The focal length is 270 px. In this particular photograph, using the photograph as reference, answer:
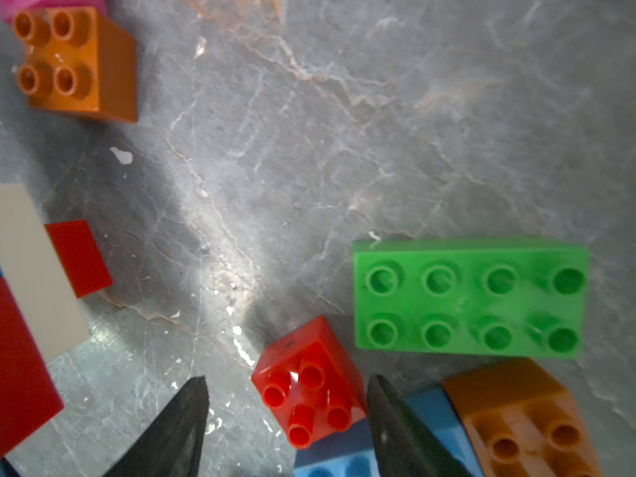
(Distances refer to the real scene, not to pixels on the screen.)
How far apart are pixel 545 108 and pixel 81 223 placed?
187 millimetres

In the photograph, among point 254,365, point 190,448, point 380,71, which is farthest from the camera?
point 254,365

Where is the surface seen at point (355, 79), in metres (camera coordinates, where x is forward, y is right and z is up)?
(0.098, 0.013, 0.053)

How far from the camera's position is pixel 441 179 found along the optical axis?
0.10 m

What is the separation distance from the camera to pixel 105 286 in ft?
0.37

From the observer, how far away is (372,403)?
9.4 centimetres

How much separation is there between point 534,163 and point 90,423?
231mm

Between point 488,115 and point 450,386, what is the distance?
9.2 cm

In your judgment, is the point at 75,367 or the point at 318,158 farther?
the point at 75,367

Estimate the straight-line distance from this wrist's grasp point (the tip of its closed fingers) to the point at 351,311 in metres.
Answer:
0.04

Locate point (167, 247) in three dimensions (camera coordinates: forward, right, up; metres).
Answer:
(0.113, -0.068, -0.004)

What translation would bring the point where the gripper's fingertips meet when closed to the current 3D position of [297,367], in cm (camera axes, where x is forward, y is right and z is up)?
(0.1, 0.3, 0.7)

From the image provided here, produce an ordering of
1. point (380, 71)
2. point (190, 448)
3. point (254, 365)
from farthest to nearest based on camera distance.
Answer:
1. point (254, 365)
2. point (380, 71)
3. point (190, 448)

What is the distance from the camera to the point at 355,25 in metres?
0.10

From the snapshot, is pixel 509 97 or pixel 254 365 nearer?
pixel 509 97

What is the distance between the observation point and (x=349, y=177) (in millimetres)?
103

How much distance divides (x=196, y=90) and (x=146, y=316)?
98mm

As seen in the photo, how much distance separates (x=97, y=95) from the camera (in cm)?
8.6

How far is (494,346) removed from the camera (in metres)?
0.09

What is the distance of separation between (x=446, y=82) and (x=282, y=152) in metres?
0.06

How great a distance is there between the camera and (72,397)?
0.13 meters

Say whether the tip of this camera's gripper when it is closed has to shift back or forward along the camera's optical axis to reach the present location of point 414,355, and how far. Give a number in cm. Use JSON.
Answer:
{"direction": "forward", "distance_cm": 1.8}

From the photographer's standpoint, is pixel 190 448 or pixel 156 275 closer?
pixel 190 448

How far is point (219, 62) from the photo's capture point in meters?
0.10

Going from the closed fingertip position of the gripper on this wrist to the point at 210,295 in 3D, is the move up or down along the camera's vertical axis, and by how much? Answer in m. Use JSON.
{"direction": "up", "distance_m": 0.027}

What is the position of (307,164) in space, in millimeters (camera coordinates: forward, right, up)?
(104, -5, 27)

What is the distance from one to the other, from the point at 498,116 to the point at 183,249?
0.420 feet
